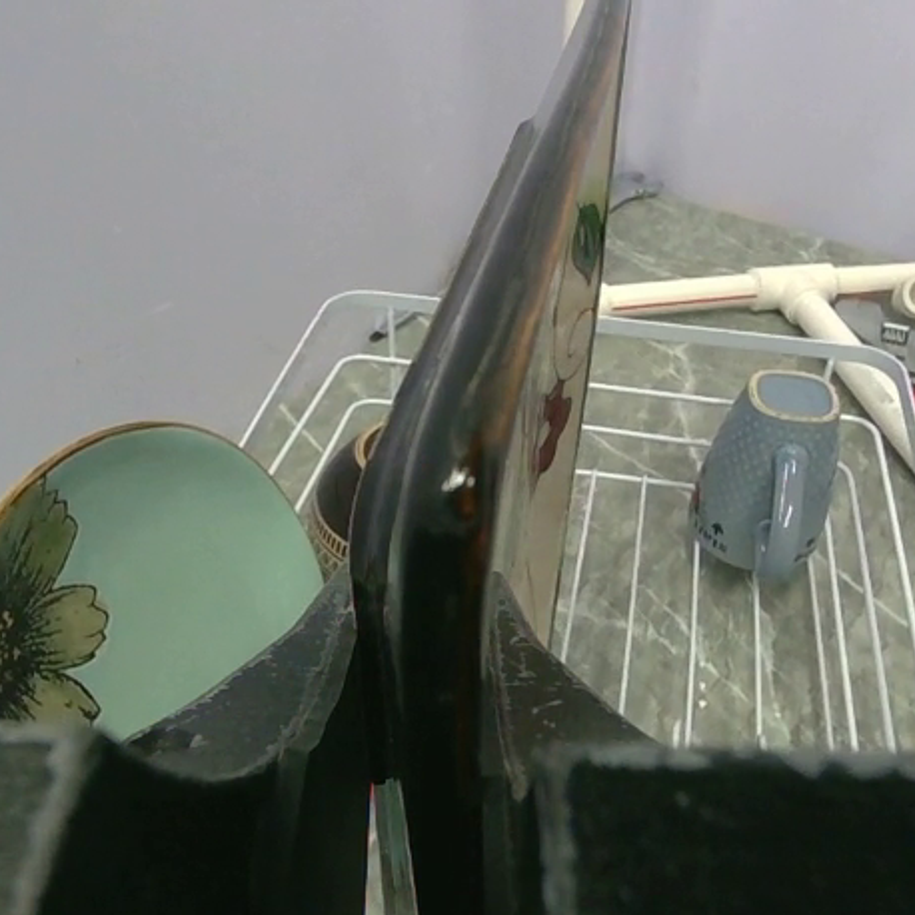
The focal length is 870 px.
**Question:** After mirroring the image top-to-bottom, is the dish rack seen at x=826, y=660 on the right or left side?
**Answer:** Right

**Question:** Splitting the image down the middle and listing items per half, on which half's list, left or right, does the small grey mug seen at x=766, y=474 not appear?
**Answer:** Left

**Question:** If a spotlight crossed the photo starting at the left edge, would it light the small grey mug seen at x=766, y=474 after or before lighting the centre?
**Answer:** After

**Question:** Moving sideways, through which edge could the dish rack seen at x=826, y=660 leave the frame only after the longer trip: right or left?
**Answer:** Left

